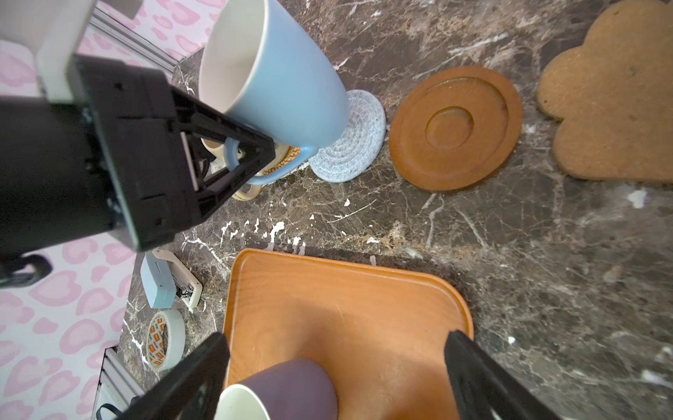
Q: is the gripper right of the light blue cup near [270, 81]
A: Yes.
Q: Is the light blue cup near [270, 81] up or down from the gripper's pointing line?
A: Up.
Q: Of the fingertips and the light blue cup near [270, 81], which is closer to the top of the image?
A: The light blue cup near [270, 81].
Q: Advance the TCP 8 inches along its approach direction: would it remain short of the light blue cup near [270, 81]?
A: No.
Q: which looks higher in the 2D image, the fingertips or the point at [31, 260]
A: The point at [31, 260].
